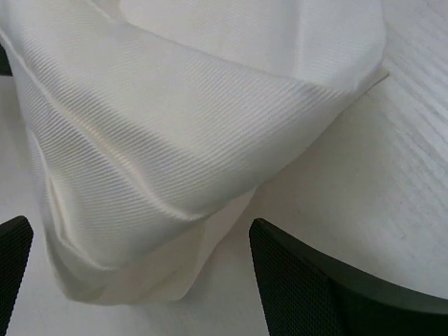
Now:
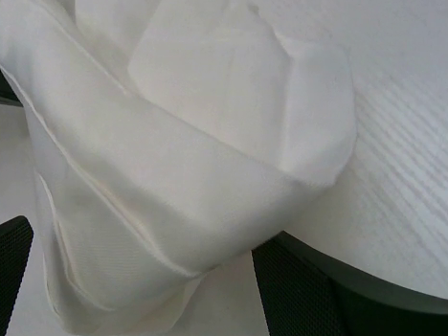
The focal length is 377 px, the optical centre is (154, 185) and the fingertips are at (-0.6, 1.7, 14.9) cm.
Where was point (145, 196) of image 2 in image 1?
[130, 130]
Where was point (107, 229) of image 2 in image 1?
[93, 173]
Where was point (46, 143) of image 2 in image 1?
[28, 87]
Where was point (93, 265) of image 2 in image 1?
[84, 219]
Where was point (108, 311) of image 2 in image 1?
[106, 271]
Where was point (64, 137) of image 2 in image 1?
[45, 75]
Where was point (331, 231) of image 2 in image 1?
[360, 184]
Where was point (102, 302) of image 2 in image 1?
[98, 261]
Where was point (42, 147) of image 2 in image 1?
[26, 94]
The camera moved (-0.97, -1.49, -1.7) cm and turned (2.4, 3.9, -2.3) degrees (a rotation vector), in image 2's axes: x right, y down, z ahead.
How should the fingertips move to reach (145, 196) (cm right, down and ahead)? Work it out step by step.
Match in image 1: (130, 130)
Lens distortion: small
Corrected for the turn = (130, 130) rotated by (-2.4, -3.9, 2.3) degrees = (106, 144)
Shift in y = 144 − 196 = -52 px
Pixels from centre = 144 − 185 = -41 px
Depth = (focal length × move down − pixels from centre × move ahead) / shift = (377 × (-1.49) − (-41) × (-1.7)) / (-52) = (-561.73 − 69.7) / (-52) = -631.43 / (-52) = 12.1 cm
Right of the camera = (x − centre x) × depth / focal length = (145 − 154) × 12.1 / 377 = -0.3 cm
Down from the camera = (y − centre y) × depth / focal length = (196 − 185) × 12.1 / 377 = 0.4 cm
From the fingertips = (right, down, depth) − fingertips = (-0.3, 0.4, 12.1) − (-0.6, 1.7, 14.9) = (0.3, -1.3, -2.8) cm
Between the fingers? no
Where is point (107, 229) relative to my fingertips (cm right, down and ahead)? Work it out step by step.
Match in image 1: (93, 173)
Lens distortion: small
Corrected for the turn = (93, 173) rotated by (-2.4, -3.9, 2.3) degrees = (67, 186)
Shift in y = 186 − 229 = -43 px
Pixels from centre = 186 − 185 = 1 px
Depth = (focal length × move down − pixels from centre × move ahead) / shift = (377 × (-1.49) − 1 × (-1.7)) / (-43) = (-561.73 − (-1.7)) / (-43) = -560.03 / (-43) = 13.0 cm
Right of the camera = (x − centre x) × depth / focal length = (107 − 154) × 13.0 / 377 = -1.6 cm
Down from the camera = (y − centre y) × depth / focal length = (229 − 185) × 13.0 / 377 = 1.5 cm
From the fingertips = (right, down, depth) − fingertips = (-1.6, 1.5, 13.0) − (-0.6, 1.7, 14.9) = (-1.0, -0.2, -1.9) cm
Between the fingers? maybe
